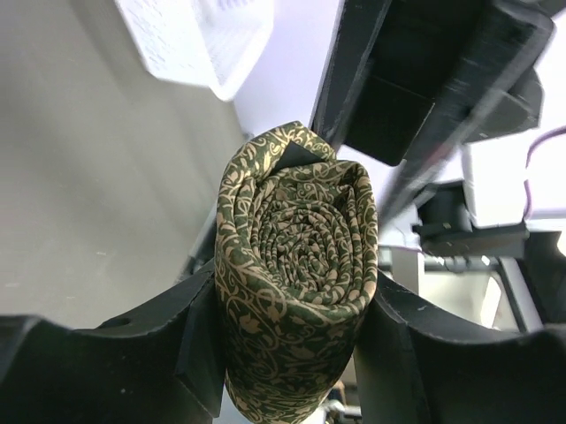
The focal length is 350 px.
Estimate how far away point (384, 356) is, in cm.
7.7
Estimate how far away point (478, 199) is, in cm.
38.8
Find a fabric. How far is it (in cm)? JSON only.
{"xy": [295, 255], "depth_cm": 11.6}
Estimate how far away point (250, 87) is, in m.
0.751
